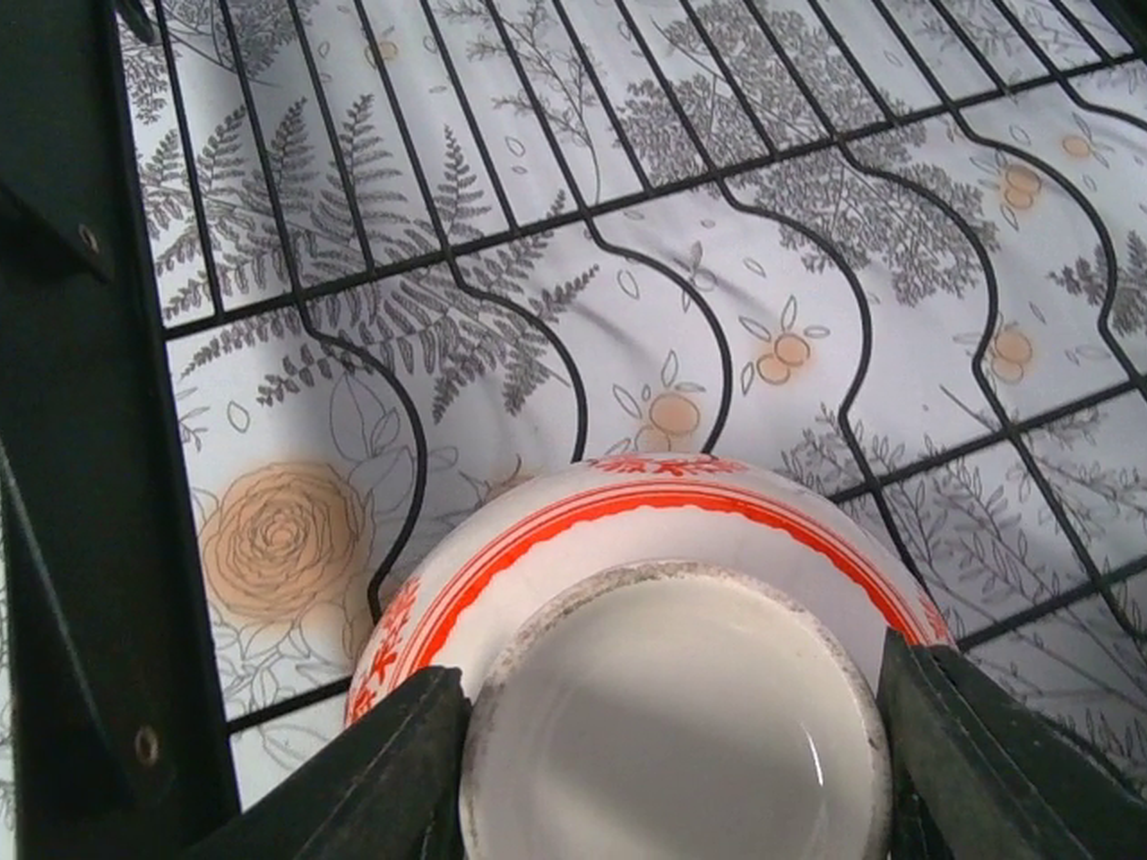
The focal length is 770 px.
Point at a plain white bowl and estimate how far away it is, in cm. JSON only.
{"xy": [676, 733], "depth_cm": 9.1}
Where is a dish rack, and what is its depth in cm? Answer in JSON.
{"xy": [112, 631], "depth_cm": 11.3}
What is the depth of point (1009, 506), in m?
0.19
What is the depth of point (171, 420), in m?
0.16
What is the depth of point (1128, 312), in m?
0.21
